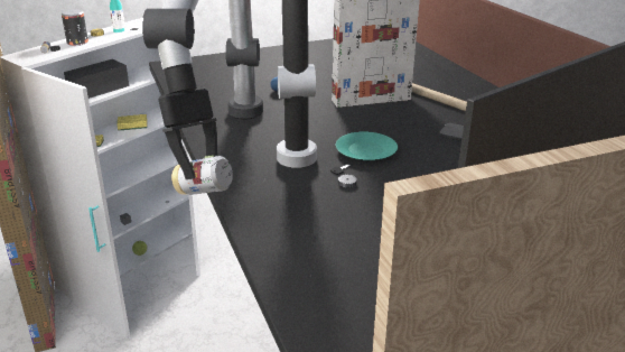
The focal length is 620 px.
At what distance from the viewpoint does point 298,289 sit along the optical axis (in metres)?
1.043

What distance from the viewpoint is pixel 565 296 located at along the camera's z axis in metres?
0.599

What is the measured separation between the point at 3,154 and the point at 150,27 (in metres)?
0.957

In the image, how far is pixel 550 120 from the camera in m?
0.701

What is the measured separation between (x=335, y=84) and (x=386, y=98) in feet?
0.496

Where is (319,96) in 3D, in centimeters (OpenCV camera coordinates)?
(2.0, -22.6, 176.5)

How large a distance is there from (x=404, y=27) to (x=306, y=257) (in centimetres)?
78.5

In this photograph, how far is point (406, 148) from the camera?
1.491m

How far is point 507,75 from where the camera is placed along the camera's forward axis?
1.862 metres

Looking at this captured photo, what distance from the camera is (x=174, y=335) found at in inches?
88.04

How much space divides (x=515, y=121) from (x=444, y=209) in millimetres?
216

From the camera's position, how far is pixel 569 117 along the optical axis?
28.54 inches

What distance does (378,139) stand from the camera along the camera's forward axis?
4.951ft

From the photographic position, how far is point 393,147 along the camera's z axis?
1466 millimetres

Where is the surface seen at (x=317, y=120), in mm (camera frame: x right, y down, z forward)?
(12, -147, 1627)

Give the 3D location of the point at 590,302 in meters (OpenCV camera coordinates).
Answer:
(0.265, 0.120, 0.618)

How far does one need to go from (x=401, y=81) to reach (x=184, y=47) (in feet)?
2.539
